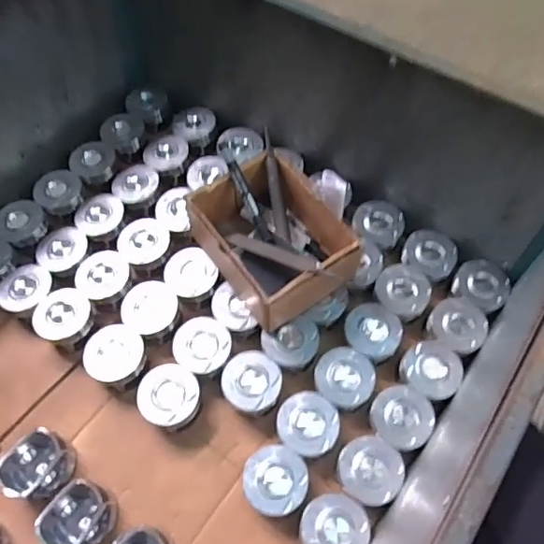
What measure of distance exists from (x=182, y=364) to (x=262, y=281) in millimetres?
152

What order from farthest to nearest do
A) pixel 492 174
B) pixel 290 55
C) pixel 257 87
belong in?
pixel 257 87 → pixel 290 55 → pixel 492 174

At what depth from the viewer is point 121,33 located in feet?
2.690

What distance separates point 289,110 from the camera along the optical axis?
31.23 inches

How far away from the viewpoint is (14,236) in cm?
80.1

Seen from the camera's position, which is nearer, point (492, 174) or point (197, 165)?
point (492, 174)

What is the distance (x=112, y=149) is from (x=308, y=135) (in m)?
0.320

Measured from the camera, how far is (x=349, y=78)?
67.7cm

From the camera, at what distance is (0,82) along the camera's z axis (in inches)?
28.39

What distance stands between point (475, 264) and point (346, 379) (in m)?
0.254

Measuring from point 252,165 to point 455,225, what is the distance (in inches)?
11.78

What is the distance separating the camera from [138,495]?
0.630 meters

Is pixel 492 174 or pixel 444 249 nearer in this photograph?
pixel 492 174

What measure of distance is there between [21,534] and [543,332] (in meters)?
0.633

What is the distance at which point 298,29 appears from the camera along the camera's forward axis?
670 mm

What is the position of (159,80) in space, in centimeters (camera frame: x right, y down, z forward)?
(-19.7, -33.4, 91.5)

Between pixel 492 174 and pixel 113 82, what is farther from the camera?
pixel 113 82

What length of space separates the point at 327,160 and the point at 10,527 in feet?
2.155

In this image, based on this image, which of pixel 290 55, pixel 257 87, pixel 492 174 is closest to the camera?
pixel 492 174

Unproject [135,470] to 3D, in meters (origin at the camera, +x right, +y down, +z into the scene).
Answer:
(-0.168, 0.243, 0.640)

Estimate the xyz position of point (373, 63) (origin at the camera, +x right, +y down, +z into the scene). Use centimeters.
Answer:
(12.0, -24.7, 62.0)

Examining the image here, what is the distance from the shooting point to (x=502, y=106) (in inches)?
21.84

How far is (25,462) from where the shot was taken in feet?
2.081
